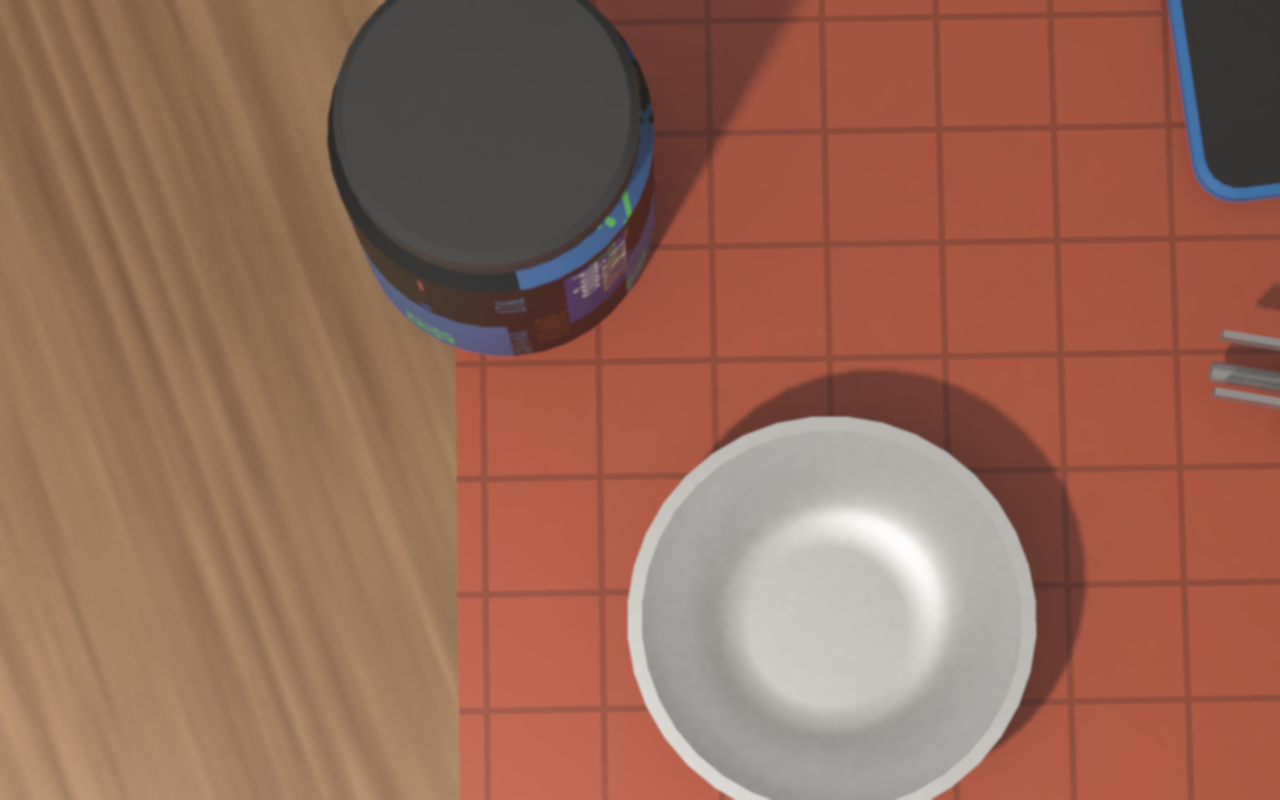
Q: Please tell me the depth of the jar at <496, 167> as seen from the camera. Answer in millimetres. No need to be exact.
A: 785 mm
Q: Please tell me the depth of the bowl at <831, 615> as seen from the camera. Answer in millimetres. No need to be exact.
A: 883 mm
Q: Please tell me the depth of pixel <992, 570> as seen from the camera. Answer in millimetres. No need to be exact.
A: 871 mm
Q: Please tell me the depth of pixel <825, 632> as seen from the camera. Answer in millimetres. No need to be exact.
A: 883 mm
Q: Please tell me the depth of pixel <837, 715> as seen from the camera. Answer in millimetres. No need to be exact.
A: 880 mm
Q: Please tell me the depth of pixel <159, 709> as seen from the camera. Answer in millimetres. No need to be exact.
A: 886 mm
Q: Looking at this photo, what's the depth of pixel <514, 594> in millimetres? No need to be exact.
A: 888 mm
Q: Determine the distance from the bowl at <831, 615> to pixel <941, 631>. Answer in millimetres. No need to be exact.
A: 24 mm
